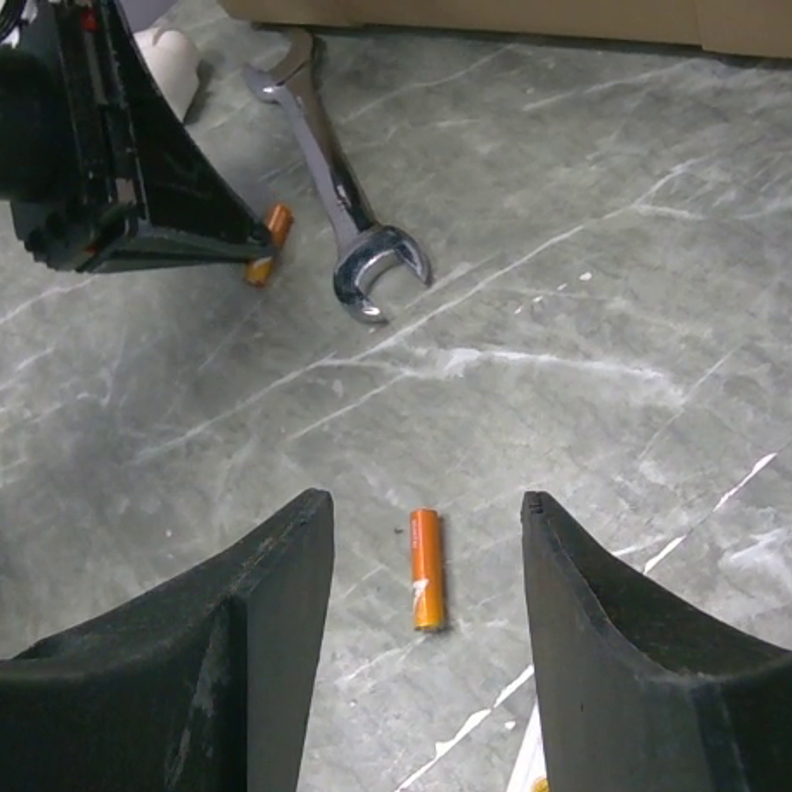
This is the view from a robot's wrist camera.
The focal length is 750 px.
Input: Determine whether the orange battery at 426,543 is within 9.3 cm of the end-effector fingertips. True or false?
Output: false
